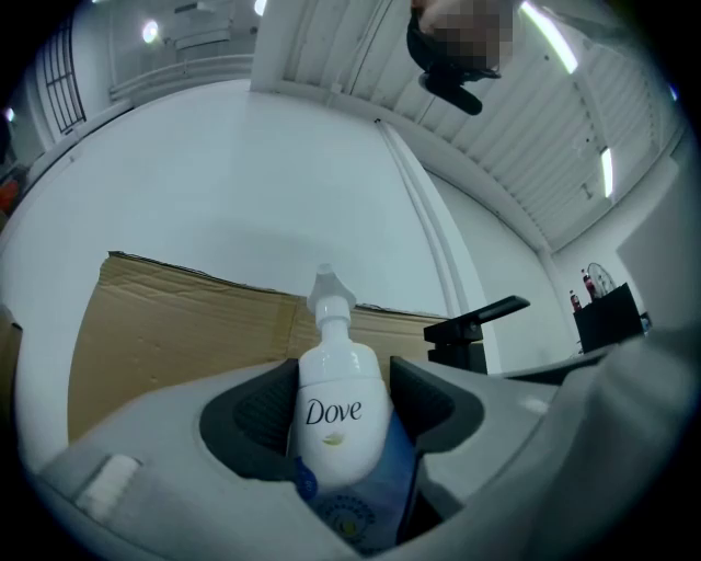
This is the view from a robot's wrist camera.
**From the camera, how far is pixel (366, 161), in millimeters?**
around 519 mm

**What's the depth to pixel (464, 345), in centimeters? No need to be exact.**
around 12 cm

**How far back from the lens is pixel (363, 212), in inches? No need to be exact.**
around 14 in

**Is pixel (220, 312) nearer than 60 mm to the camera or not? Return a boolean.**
false

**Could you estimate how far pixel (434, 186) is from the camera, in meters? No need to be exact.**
around 0.55 m

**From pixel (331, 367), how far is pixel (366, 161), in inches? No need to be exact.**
around 26 in

